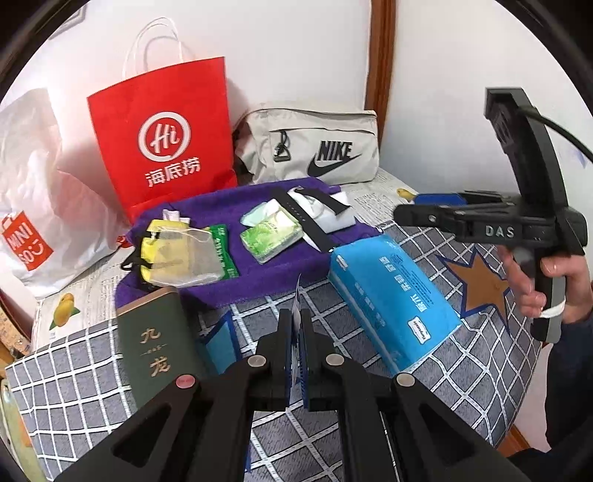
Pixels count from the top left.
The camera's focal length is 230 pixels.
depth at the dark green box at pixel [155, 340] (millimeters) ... 166
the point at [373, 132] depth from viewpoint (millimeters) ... 475
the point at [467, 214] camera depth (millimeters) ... 110
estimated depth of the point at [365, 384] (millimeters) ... 60
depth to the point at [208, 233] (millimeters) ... 316
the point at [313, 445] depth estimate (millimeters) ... 158
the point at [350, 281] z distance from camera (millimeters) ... 247
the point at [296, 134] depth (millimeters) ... 394
